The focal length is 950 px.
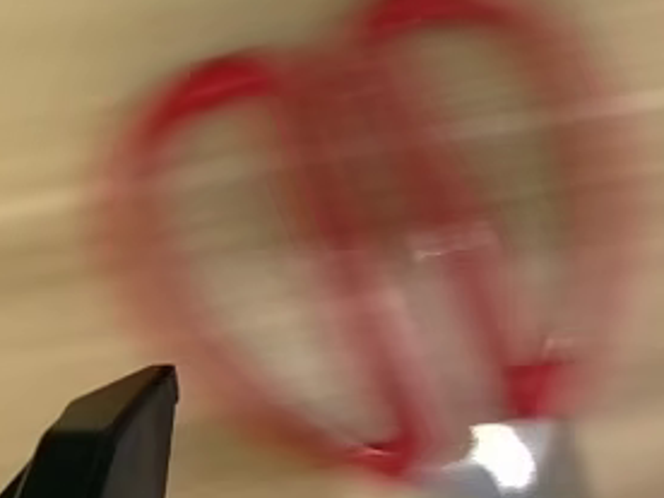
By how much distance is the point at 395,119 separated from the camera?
0.19 metres

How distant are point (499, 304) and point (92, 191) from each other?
7.9 cm

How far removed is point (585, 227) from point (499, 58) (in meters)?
0.04

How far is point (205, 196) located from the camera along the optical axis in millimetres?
186

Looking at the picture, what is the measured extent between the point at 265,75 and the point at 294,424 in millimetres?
68

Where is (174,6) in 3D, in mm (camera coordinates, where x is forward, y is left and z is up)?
(192, 30, 46)

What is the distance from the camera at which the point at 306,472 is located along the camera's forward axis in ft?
0.57

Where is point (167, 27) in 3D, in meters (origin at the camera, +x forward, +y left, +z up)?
(0.191, 0.031, 0.041)

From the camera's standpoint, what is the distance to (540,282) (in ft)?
0.60

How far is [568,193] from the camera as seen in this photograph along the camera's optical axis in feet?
0.61

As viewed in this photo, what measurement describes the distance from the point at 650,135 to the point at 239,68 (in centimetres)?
8.1

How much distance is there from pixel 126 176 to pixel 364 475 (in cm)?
7.1

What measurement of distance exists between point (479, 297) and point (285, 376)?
4.0 cm

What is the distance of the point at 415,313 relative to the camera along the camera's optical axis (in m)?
0.18

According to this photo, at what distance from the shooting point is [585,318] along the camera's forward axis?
18.0 centimetres

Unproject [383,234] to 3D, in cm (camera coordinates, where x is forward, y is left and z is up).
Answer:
(18.5, -1.0, 0.2)

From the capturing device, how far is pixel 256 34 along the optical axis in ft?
0.63

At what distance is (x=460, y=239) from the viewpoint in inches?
7.27
